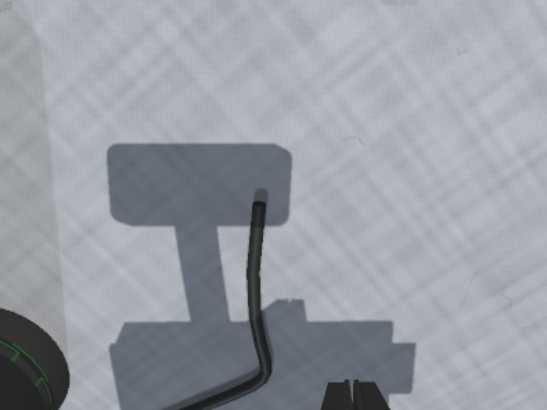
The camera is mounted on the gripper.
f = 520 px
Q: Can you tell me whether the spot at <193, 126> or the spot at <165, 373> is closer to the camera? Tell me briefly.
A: Closer: the spot at <193, 126>
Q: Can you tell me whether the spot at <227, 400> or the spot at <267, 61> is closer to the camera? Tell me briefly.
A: Closer: the spot at <267, 61>
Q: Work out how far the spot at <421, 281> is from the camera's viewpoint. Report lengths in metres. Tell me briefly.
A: 0.195 meters or so.
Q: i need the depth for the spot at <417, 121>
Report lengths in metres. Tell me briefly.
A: 0.174 meters from the camera.
